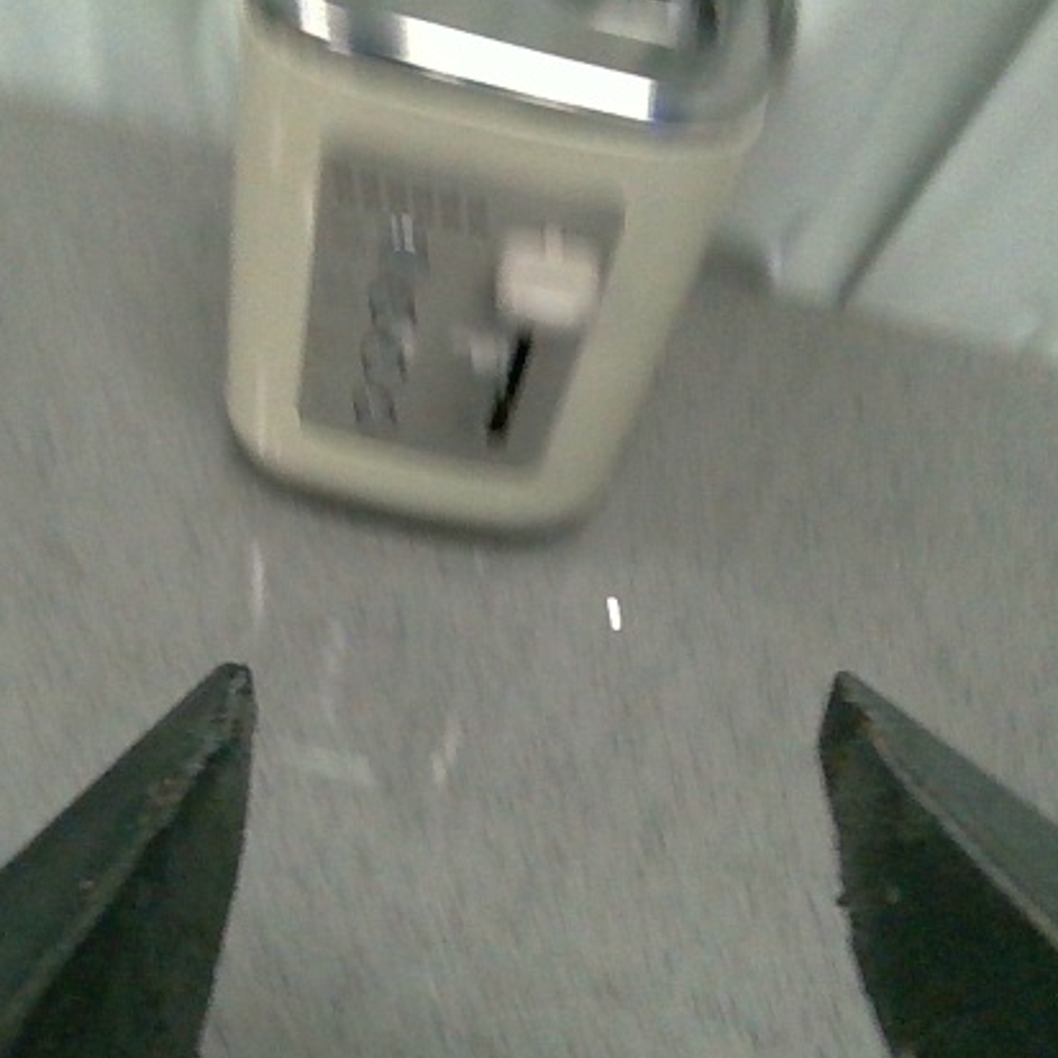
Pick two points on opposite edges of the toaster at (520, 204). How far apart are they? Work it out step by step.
True span ≈ 14.4 cm
Opposite edges: (233, 194), (717, 212)
Span in the image = √((717 - 233)² + (212 - 194)²) = 484 px
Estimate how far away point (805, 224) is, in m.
0.529
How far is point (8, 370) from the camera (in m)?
0.417
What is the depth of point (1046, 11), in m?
0.436
